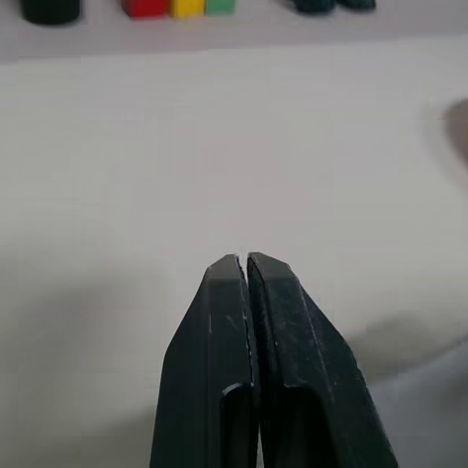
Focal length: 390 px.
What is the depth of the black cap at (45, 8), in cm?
36.3
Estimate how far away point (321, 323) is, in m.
0.069
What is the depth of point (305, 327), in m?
0.066
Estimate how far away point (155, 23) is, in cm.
41.3
